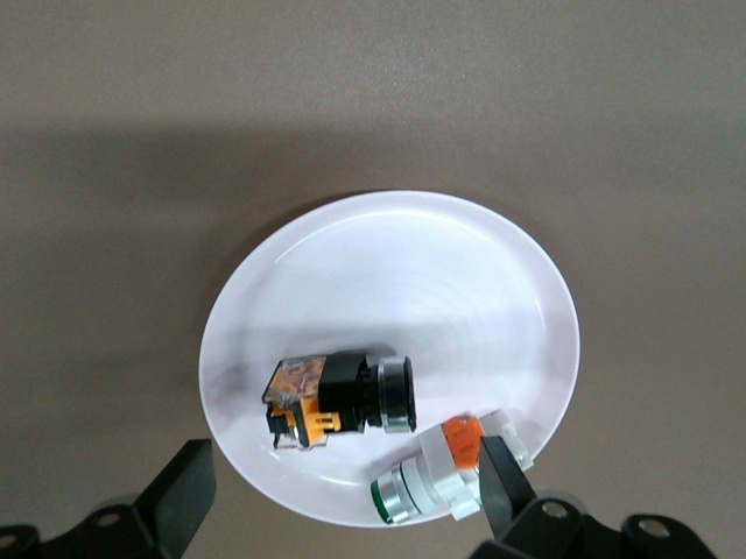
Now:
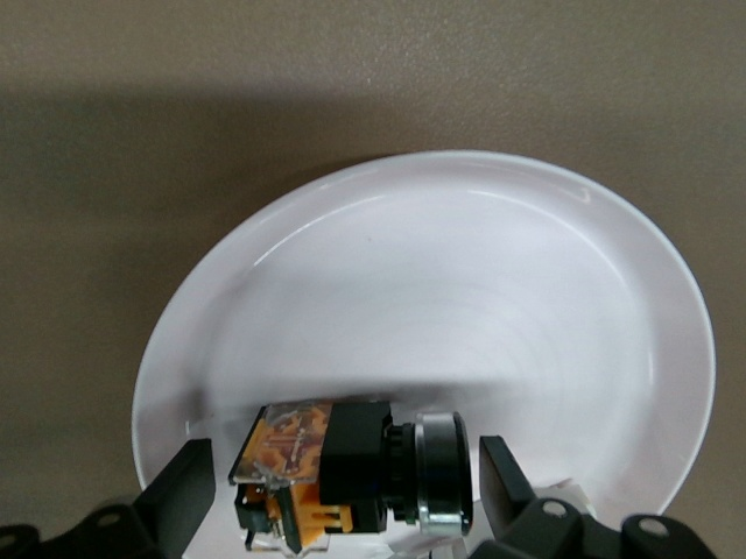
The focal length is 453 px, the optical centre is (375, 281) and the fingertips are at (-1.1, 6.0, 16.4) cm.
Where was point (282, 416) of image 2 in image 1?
[293, 365]
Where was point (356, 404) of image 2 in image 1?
[341, 355]
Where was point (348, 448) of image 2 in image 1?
[336, 379]
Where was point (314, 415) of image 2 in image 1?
[314, 363]
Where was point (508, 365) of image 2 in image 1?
[445, 325]
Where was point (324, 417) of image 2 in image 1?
[321, 364]
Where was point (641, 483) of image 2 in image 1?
[546, 408]
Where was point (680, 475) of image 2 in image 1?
[566, 402]
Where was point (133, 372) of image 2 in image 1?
[199, 336]
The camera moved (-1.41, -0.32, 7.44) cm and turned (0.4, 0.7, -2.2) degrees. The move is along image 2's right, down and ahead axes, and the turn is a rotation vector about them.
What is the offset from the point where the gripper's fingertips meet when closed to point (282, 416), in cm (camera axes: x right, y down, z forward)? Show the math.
Same point in image 1: (293, 365)
Lens distortion: small
With the camera's turn undone = (293, 365) rotated by (-0.4, -0.7, 2.2) degrees = (284, 365)
Disparity in y = 365 - 416 = -51 px
Pixels from centre = 365 - 281 = 84 px
Depth = (focal length · move down - pixels from centre · move ahead) / disparity = (453 · (-0.32) - 84 · 7.44) / (-51) = (-144.96 - 624.96) / (-51) = -769.92 / (-51) = 15.1 cm
Right of the camera = (x - centre x) · depth / focal length = (282 - 375) · 15.1 / 453 = -3.1 cm
Down from the camera = (y - centre y) · depth / focal length = (416 - 281) · 15.1 / 453 = 4.5 cm
From the fingertips = (right, down, depth) - fingertips = (-3.1, 4.5, 15.1) - (-1.1, 6.0, 16.4) = (-2.0, -1.5, -1.3) cm
If I closed now, would that point be between the fingertips? maybe
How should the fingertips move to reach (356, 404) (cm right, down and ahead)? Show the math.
Same point in image 1: (341, 355)
Lens distortion: small
With the camera's turn undone = (341, 355) rotated by (-0.4, -0.7, 2.2) degrees = (333, 357)
Disparity in y = 357 - 404 = -47 px
Pixels from centre = 357 - 281 = 76 px
Depth = (focal length · move down - pixels from centre · move ahead) / disparity = (453 · (-0.32) - 76 · 7.44) / (-47) = (-144.96 - 565.44) / (-47) = -710.4 / (-47) = 15.1 cm
Right of the camera = (x - centre x) · depth / focal length = (356 - 375) · 15.1 / 453 = -0.6 cm
Down from the camera = (y - centre y) · depth / focal length = (404 - 281) · 15.1 / 453 = 4.1 cm
From the fingertips = (right, down, depth) - fingertips = (-0.6, 4.1, 15.1) - (-1.1, 6.0, 16.4) = (0.5, -1.9, -1.3) cm
If I closed now, would that point be between the fingertips? no
